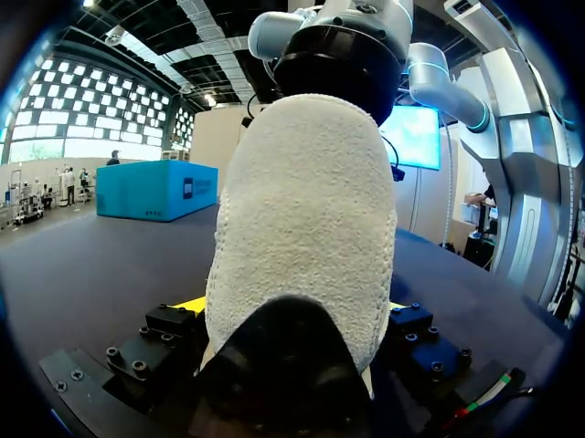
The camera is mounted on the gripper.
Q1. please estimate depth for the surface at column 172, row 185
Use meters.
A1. 0.374 meters.

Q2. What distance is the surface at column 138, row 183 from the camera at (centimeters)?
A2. 34.7 centimeters.

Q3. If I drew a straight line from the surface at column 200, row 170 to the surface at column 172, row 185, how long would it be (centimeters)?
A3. 16.7 centimeters.

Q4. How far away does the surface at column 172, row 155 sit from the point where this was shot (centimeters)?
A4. 360.3 centimeters.

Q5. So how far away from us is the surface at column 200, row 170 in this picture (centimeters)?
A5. 52.4 centimeters.

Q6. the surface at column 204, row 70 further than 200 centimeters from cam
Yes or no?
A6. Yes.

